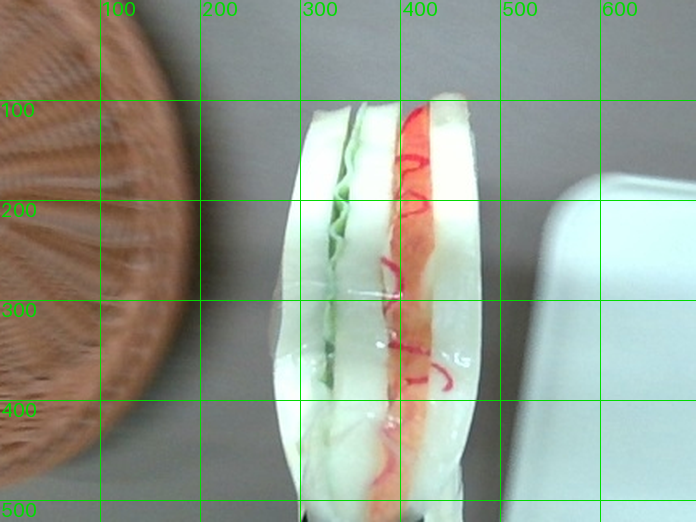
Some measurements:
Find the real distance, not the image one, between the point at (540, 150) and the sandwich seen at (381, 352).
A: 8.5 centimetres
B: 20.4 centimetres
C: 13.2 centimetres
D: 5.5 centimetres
B

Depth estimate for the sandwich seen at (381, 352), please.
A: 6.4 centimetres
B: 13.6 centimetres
B

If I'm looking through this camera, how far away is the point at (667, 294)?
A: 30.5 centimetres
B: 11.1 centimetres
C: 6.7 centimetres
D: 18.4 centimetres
A

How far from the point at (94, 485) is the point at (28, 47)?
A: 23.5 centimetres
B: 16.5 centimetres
A

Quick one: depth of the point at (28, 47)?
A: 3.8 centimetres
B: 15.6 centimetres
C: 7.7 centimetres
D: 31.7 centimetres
D

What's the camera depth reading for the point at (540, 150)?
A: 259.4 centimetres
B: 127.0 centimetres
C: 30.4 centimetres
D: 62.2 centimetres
C

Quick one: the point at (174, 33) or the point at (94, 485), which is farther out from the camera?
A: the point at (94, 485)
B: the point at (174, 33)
A

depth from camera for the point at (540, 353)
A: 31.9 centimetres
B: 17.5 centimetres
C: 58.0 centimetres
A

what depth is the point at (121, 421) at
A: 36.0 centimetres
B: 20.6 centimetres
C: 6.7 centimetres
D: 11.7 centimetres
A

